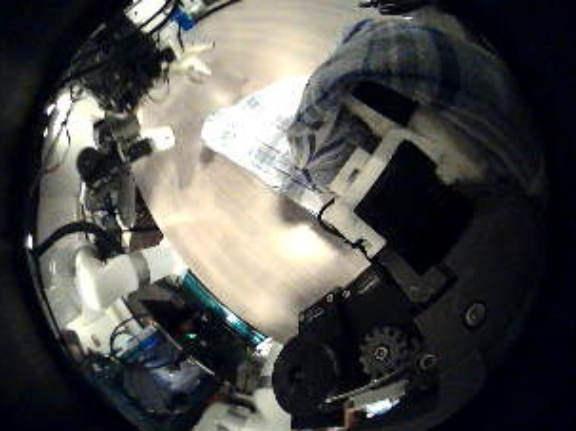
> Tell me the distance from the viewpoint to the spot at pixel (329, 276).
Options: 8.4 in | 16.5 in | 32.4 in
8.4 in
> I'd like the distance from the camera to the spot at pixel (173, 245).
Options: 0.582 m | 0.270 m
0.270 m
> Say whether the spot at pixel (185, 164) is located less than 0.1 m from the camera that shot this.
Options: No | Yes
No
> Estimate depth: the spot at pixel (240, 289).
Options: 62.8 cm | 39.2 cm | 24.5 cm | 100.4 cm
24.5 cm
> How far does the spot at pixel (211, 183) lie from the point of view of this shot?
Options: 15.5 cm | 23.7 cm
23.7 cm
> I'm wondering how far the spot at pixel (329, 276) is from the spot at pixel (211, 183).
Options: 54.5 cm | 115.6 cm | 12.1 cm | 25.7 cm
25.7 cm
